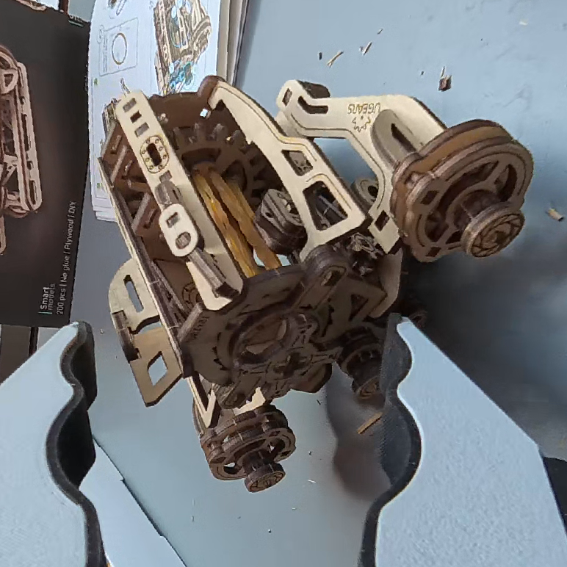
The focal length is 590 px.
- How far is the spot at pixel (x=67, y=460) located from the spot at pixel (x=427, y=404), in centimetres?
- 6.2 centimetres
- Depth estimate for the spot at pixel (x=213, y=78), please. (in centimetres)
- 17.4 centimetres
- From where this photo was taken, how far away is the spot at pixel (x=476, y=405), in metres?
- 0.102 metres
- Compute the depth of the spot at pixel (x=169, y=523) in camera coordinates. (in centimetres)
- 27.8 centimetres
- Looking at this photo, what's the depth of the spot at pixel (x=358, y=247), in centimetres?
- 13.9 centimetres
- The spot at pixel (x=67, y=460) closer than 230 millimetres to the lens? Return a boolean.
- true
